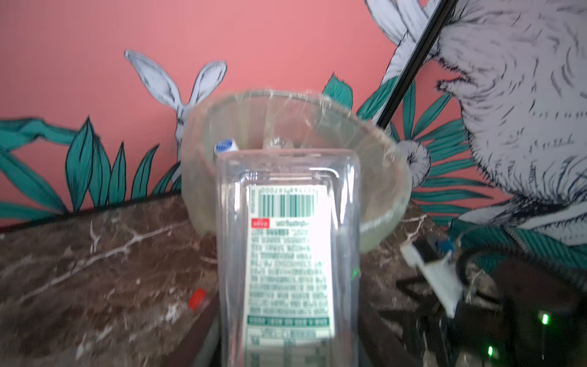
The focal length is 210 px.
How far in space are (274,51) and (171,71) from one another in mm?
210

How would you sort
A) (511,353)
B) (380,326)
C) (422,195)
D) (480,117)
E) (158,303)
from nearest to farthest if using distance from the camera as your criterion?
1. (380,326)
2. (511,353)
3. (158,303)
4. (480,117)
5. (422,195)

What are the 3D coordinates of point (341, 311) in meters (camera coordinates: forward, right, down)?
(0.070, 0.018, 0.043)

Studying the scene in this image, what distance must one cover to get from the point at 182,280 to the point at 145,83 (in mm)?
343

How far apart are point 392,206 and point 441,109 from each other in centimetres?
59.1

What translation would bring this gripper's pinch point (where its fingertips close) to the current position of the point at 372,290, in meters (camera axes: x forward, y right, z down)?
(0.351, 0.185, 0.178)

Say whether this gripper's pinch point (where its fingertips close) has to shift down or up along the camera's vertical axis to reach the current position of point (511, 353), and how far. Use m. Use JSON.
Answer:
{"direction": "down", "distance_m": 0.122}

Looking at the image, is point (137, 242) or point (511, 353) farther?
point (137, 242)

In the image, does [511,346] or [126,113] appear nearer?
[511,346]

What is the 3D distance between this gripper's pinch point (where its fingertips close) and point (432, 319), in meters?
0.265

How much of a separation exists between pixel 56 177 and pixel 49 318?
22.9 centimetres

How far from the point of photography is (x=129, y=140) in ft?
1.368

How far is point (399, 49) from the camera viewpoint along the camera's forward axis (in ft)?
2.023

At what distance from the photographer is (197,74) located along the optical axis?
40.6 centimetres

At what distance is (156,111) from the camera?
409 millimetres

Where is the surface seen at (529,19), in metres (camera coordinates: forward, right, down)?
(0.452, 0.532, -0.323)

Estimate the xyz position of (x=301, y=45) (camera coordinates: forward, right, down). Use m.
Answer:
(0.472, 0.033, -0.281)

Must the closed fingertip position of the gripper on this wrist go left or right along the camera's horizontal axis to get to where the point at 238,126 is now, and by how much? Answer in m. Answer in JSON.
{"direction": "left", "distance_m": 0.078}

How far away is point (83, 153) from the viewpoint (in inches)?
15.36

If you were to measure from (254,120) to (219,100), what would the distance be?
79 millimetres

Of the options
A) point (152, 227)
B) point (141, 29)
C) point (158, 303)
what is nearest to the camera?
point (141, 29)

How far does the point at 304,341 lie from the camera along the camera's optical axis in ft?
0.221

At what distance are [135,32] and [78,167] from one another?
0.877ft

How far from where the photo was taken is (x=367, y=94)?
2.224 ft

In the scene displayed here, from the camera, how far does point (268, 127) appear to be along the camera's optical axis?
0.373m

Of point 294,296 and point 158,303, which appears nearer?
point 294,296

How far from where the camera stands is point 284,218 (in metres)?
0.072
